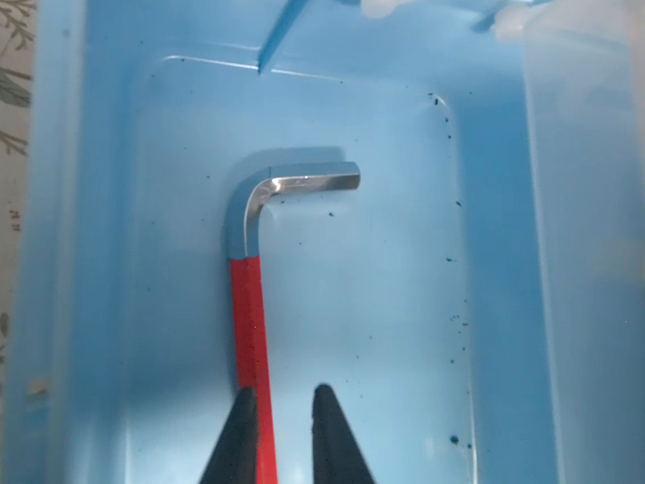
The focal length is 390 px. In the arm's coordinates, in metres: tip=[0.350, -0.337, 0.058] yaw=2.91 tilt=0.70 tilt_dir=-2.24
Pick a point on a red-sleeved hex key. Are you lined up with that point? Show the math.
Red-sleeved hex key: at (250, 309)
Where the gripper would land if it went straight down: (243, 371)
Offset right in the picture ≈ 0.002 m
Offset up in the picture ≈ 0.019 m
Picture right, in the arm's axes = (cos(yaw), sin(yaw)) = (cos(2.91), sin(2.91)) = (-0.973, 0.230)
Picture up, in the arm's axes = (-sin(yaw), cos(yaw)) = (-0.230, -0.973)
Move = offset right * picture right + offset up * picture up = 0.002 * (-0.973, 0.230) + 0.019 * (-0.230, -0.973) = (-0.006, -0.018) m
Target = tip + move = (0.350, -0.337) + (-0.006, -0.018) = (0.344, -0.355) m
Length of the move = sqrt((-0.006)^2 + (-0.018)^2) = 0.019 m
Lined up (within 0.02 m)? 0.019 < 0.02, so yes
